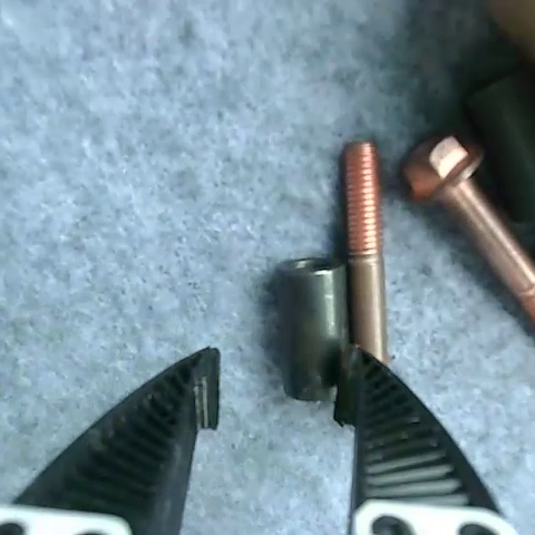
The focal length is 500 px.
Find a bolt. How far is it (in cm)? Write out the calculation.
Position in the image: (368, 318)
Opposite edges: (360, 141), (370, 353)
Apparent size = √((370 - 360)² + (353 - 141)²) = 212 px
True size ≈ 5.4 cm
Depth = focal length · true size / apparent size = 500 · 5.4 / 212 = 12.7 cm
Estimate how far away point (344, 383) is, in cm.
12.1
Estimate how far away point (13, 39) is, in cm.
12.1
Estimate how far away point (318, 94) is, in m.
0.12
